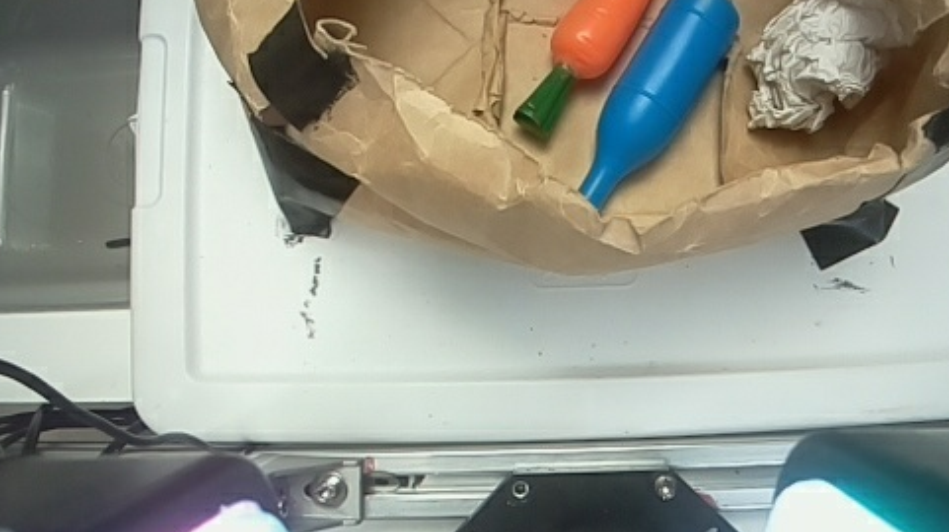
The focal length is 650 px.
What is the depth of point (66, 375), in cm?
29.7
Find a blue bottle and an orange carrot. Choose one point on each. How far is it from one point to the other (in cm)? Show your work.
Blue bottle: pixel (657, 93), depth ≈ 27.0 cm
Orange carrot: pixel (590, 34), depth ≈ 27.8 cm
Offset across the image ≈ 3.9 cm
Depth offset = 27.8 - 27.0 = 0.8 cm
Total distance = sqrt(offset across the image^2 + depth offset^2) = sqrt(3.9^2 + 0.8^2) = 4.0 cm
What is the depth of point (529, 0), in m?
0.302
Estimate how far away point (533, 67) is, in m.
0.299
